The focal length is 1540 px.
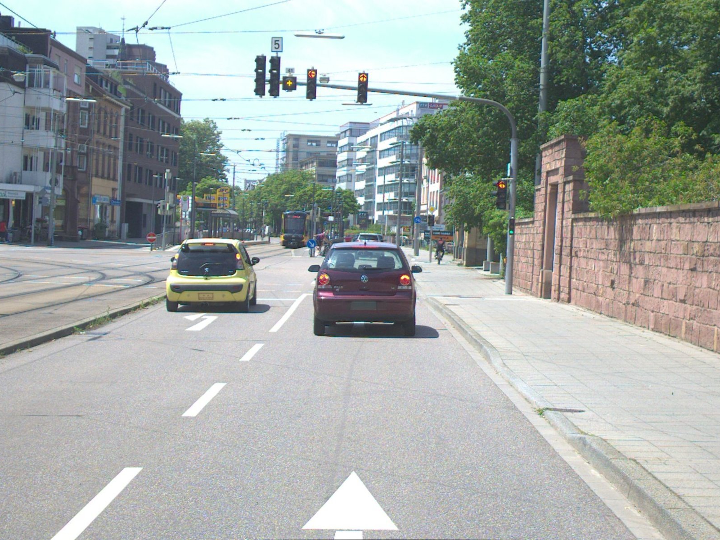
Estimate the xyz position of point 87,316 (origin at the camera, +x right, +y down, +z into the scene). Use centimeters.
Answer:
(-451, 76, 2556)

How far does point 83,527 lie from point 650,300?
18723 mm

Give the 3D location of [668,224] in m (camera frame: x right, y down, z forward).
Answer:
(4.90, -0.72, 24.37)

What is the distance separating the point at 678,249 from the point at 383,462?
13.9m

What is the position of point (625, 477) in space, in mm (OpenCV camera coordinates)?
(1644, 1277, 9548)

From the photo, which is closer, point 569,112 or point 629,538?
point 629,538

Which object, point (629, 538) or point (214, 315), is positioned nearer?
point (629, 538)

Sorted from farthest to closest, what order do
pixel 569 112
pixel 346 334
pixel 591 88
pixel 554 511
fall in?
pixel 591 88 > pixel 569 112 > pixel 346 334 > pixel 554 511

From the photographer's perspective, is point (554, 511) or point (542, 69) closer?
point (554, 511)

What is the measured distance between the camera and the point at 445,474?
990 centimetres

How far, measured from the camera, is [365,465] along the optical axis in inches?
403

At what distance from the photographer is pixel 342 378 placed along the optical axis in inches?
652

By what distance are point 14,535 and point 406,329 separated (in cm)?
1737

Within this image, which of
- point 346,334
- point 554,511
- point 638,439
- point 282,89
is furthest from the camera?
point 282,89

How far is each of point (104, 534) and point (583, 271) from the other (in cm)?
2710

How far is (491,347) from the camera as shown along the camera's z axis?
21.1 meters

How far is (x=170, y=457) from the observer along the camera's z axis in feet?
34.4

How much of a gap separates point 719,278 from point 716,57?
20217 mm

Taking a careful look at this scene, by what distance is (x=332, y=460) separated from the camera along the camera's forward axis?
34.4 ft

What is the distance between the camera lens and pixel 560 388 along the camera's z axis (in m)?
15.4

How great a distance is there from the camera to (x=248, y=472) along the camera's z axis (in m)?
9.94

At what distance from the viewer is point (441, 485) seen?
9.51m

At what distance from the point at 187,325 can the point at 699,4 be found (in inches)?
789
